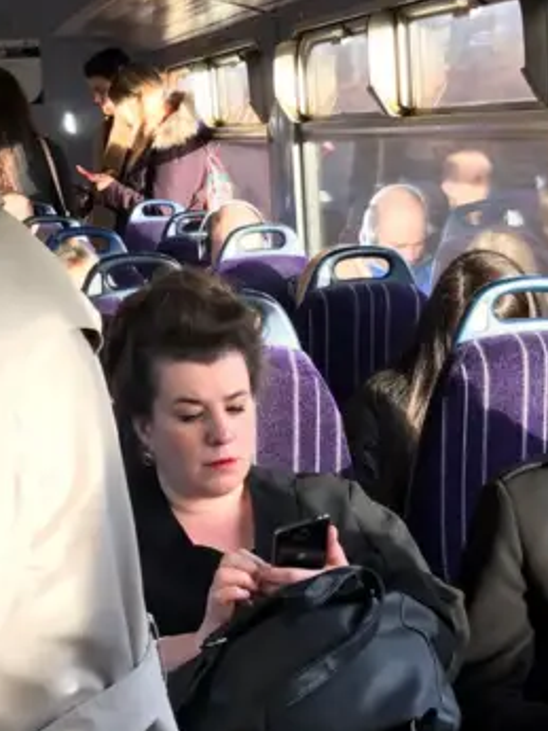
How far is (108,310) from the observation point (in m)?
4.95

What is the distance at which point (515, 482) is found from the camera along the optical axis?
9.96 feet

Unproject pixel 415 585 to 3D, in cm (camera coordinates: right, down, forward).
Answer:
(23, 35, 265)

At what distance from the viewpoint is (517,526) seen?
300 cm

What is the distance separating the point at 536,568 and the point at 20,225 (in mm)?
1640

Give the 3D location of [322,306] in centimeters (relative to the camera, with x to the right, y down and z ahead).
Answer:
(16, -19, 555)

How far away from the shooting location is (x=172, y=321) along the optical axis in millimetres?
2851

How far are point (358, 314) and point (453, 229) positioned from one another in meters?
1.28

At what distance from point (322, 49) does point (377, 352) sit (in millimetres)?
3693

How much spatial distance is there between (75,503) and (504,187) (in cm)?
471

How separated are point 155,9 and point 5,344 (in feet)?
31.7

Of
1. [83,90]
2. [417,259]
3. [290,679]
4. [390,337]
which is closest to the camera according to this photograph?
[290,679]

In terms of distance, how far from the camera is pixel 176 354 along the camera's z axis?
280cm

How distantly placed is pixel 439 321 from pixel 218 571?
2.05 meters

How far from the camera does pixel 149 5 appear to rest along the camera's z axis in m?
10.6

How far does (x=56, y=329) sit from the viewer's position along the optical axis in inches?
59.8

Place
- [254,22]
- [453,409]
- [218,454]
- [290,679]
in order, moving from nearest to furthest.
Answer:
[290,679] < [218,454] < [453,409] < [254,22]

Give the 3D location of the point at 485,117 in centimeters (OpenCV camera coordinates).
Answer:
(74, -87, 595)

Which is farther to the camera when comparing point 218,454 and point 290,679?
point 218,454

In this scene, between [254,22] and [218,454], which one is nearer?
[218,454]

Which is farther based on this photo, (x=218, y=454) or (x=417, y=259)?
(x=417, y=259)

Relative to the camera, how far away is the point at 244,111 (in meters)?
11.0

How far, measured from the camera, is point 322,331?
554cm
